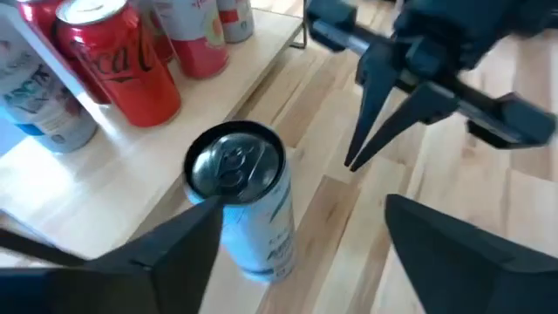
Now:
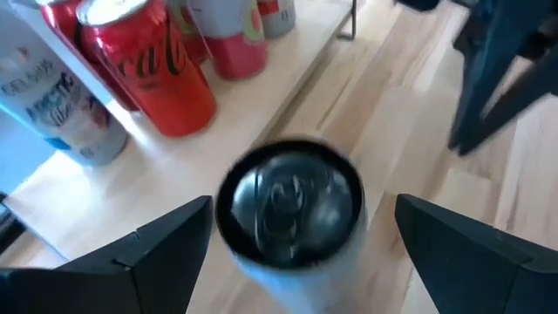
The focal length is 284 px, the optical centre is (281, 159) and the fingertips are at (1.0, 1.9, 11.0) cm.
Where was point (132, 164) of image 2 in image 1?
[102, 150]
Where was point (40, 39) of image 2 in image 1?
[19, 34]
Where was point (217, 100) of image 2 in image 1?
[181, 96]
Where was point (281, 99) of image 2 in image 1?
[239, 96]
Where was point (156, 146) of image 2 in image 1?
[123, 136]
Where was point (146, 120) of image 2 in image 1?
[115, 112]
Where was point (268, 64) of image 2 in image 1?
[228, 66]
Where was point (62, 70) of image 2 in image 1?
[39, 62]
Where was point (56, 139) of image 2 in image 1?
[29, 125]
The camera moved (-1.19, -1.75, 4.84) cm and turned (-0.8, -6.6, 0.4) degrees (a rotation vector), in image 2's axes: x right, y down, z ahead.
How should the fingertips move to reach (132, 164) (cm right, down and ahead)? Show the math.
Same point in image 1: (102, 150)
Lens distortion: small
Without the rotation = (102, 150) rotated by (0.8, 6.6, -0.4) degrees = (145, 148)
Parallax in y = 148 - 164 = -16 px
Pixels from centre = 148 - 159 = -11 px
Depth = (focal length · move down - pixels from centre · move ahead) / parallax = (284 · (-1.75) - (-11) · 4.84) / (-16) = (-497 - (-53.24)) / (-16) = -443.76 / (-16) = 27.7 cm
Right of the camera = (x - centre x) · depth / focal length = (132 - 281) · 27.7 / 284 = -14.5 cm
Down from the camera = (y - centre y) · depth / focal length = (164 - 159) · 27.7 / 284 = 0.5 cm
From the fingertips = (right, down, depth) - fingertips = (-14.5, 0.5, 27.7) - (1.0, 1.9, 11.0) = (-15.5, -1.4, 16.7) cm
Between the fingers? no
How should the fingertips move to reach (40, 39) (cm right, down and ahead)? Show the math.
Same point in image 1: (19, 34)
Lens distortion: small
Without the rotation = (19, 34) rotated by (0.8, 6.6, -0.4) degrees = (72, 42)
Parallax in x = 72 - 40 = 32 px
Pixels from centre = 72 - 281 = -209 px
Depth = (focal length · move right - pixels from centre · move ahead) / parallax = (284 · (-1.19) - (-209) · 4.84) / 32 = (-337.96 - (-1011.56)) / 32 = 673.6 / 32 = 21.1 cm
Right of the camera ≈ -18.2 cm
Down from the camera ≈ -9.0 cm
From the fingertips = (right, down, depth) - fingertips = (-18.2, -9.0, 21.1) - (1.0, 1.9, 11.0) = (-19.2, -10.9, 10.1) cm
Between the fingers? no
